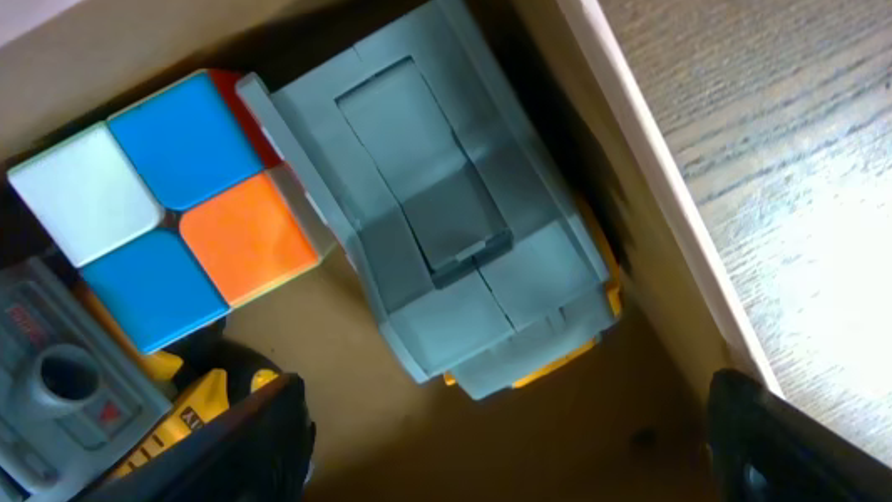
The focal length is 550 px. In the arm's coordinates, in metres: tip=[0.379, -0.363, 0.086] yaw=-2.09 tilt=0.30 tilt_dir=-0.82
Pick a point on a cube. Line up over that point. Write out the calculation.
Cube: pixel (79, 184)
Spot straight below the gripper: (502, 356)
Error right in the picture ~ -0.087 m
Error up in the picture ~ 0.034 m
Picture right, in the arm's axes = (cos(yaw), sin(yaw)) = (cos(-2.09), sin(-2.09)) = (-0.496, -0.868)
Picture up, in the arm's axes = (-sin(yaw), cos(yaw)) = (0.868, -0.496)
Move = error right * picture right + error up * picture up = -0.087 * (-0.496, -0.868) + 0.034 * (0.868, -0.496) = (0.073, 0.059) m
New position = tip + move = (0.379, -0.363) + (0.073, 0.059) = (0.452, -0.304) m
Distance to move = sqrt(0.073**2 + 0.059**2) = 0.094 m
Already lined up (within 0.02 m)? 0.094 >= 0.02, so no
